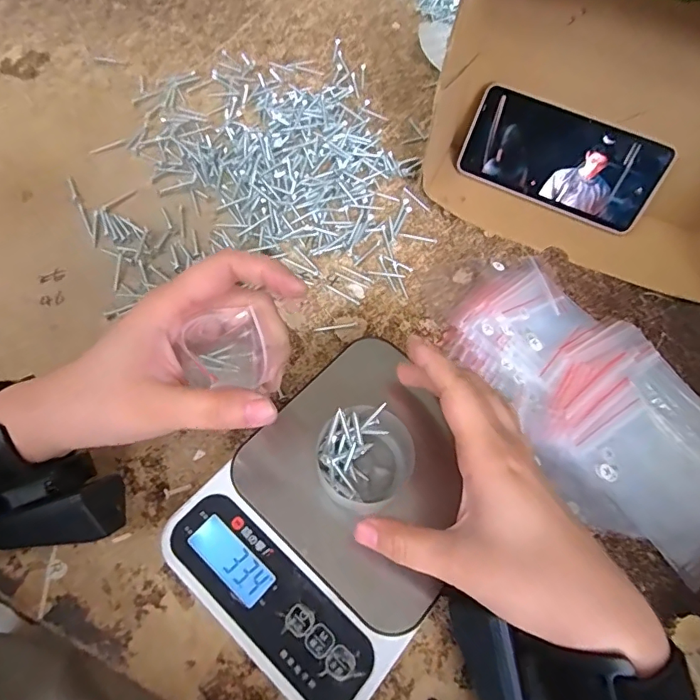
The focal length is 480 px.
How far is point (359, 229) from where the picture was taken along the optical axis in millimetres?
417

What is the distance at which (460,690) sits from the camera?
0.894 feet

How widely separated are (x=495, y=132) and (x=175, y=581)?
17.04 inches

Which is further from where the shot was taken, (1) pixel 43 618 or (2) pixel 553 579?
(1) pixel 43 618

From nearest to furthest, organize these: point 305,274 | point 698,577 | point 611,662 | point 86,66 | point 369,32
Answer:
point 611,662, point 698,577, point 305,274, point 86,66, point 369,32

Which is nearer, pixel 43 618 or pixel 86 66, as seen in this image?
pixel 43 618

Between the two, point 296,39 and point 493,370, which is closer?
point 493,370

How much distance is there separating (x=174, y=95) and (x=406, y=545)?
0.478m

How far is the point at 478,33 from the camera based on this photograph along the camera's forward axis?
0.387 meters

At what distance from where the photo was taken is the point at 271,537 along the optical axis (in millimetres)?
284

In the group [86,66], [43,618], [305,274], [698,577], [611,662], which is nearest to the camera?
[611,662]

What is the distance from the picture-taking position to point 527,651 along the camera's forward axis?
22.1 centimetres

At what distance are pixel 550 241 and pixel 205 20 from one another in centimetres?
46.4

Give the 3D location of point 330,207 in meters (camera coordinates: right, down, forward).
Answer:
(-0.017, -0.126, 0.426)

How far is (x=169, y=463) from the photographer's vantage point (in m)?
0.320

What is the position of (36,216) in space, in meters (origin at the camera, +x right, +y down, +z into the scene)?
(-0.265, -0.112, 0.407)

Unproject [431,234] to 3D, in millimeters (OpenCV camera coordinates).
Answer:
(72, -103, 430)

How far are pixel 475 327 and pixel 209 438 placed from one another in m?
0.212

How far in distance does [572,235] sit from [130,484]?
1.341ft

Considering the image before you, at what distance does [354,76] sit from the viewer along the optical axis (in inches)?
20.47

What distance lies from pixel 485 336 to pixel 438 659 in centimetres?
21.7

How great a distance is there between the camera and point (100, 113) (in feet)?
1.544

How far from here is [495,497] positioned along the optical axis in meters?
0.221
